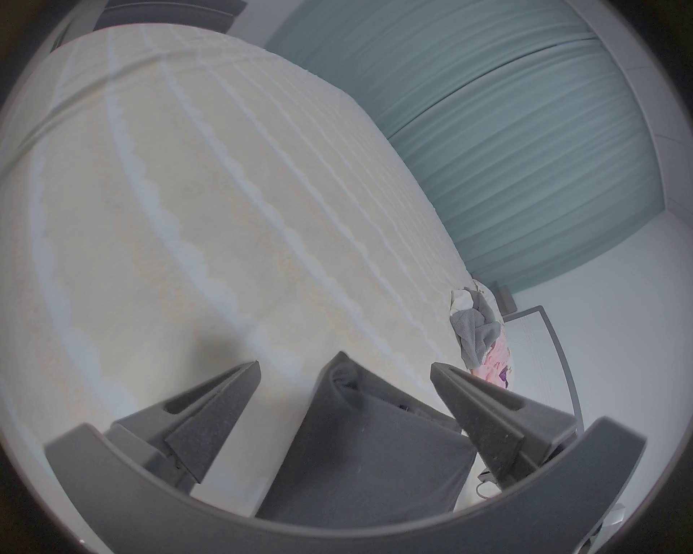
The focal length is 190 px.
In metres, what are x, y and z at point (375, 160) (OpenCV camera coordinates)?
(0.082, -0.326, 0.467)

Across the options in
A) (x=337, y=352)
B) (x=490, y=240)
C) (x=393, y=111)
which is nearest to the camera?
(x=337, y=352)

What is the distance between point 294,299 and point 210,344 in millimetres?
64

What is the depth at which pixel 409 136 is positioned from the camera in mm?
1107

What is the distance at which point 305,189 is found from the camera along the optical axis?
191mm

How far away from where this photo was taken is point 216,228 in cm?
10.8

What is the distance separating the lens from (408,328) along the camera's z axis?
0.239m

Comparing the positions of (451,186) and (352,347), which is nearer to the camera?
(352,347)

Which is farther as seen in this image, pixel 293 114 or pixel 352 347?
pixel 293 114

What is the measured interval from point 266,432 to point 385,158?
73.8 cm

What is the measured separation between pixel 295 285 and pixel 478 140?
5.089 ft

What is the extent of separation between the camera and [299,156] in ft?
0.675

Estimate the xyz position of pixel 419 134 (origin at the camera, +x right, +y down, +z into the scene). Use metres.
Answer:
(0.520, -1.014, 1.076)

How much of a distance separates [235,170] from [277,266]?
9.4 cm

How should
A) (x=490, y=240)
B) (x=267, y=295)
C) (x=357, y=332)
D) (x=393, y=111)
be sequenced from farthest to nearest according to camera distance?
(x=490, y=240) → (x=393, y=111) → (x=357, y=332) → (x=267, y=295)

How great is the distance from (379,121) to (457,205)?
33.49 inches

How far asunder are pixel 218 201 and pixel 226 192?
1.1 cm

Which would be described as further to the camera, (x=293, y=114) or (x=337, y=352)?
(x=293, y=114)

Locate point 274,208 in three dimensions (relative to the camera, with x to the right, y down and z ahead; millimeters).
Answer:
(-62, -60, 151)

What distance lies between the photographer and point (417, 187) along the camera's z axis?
86.2 centimetres

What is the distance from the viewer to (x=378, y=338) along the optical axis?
18.5cm

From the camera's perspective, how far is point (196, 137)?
11.0cm

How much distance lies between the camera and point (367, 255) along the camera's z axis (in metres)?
0.229
